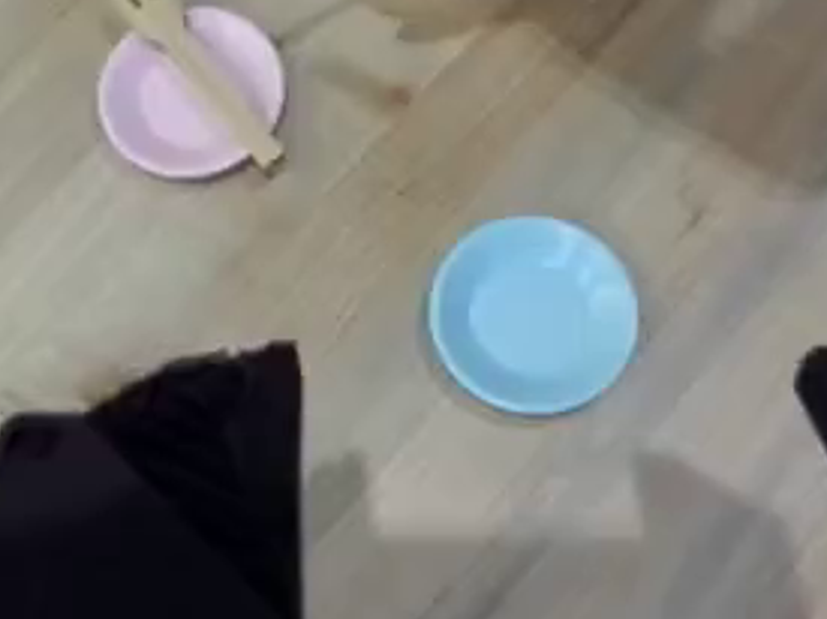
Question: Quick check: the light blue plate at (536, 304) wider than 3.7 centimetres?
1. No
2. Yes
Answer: 2.

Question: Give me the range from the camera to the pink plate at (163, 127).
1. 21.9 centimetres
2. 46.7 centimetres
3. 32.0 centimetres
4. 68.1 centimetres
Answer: 2.

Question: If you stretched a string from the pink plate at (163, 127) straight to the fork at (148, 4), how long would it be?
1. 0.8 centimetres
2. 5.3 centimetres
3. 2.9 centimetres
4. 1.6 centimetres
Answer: 2.

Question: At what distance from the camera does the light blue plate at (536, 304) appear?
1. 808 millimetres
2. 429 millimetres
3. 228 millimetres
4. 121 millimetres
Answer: 2.

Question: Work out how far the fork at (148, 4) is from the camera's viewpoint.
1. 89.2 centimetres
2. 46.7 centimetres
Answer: 2.

